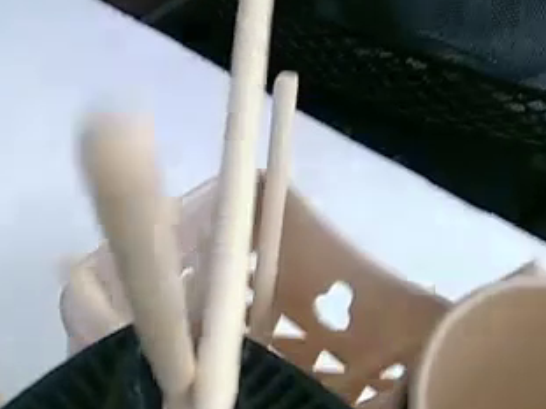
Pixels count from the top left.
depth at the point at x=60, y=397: 11 cm
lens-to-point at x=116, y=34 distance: 53 cm
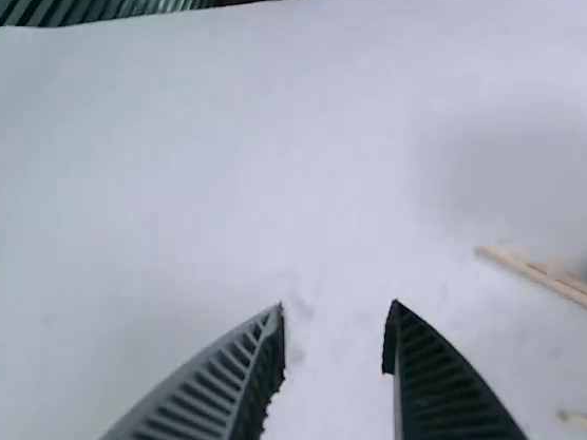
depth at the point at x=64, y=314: 33 cm
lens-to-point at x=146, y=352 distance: 29 cm
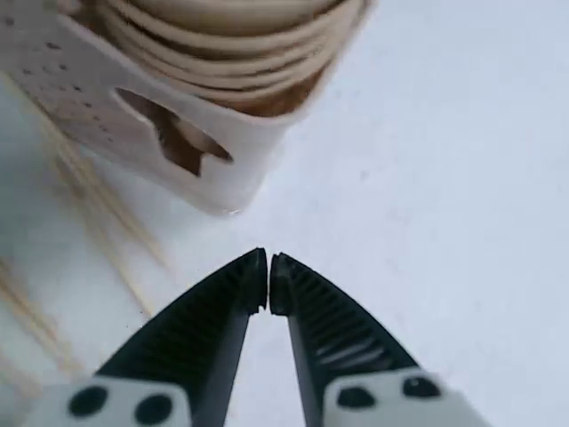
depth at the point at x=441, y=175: 31 cm
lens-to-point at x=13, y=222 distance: 24 cm
